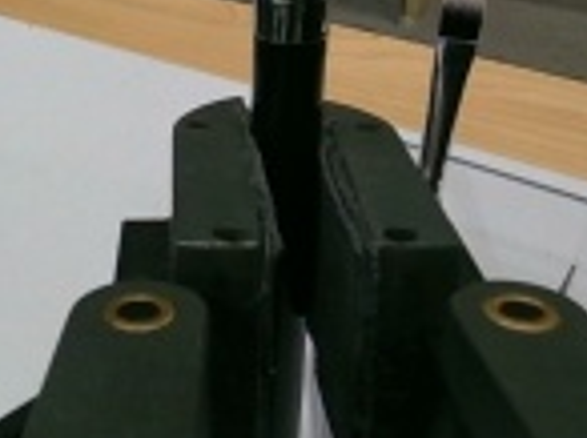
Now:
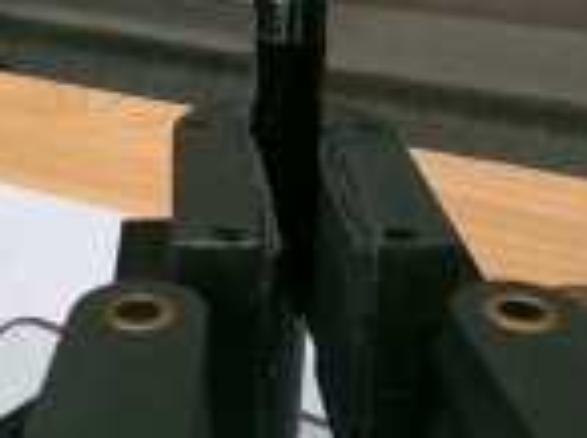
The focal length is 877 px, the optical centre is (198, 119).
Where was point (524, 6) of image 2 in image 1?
out of view
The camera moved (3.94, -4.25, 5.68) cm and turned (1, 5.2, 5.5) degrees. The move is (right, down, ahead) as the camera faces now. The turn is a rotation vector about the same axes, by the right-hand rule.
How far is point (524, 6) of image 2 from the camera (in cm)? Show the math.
In image 1: out of view, so can't triangulate
Depth by eye: about 158.1 cm
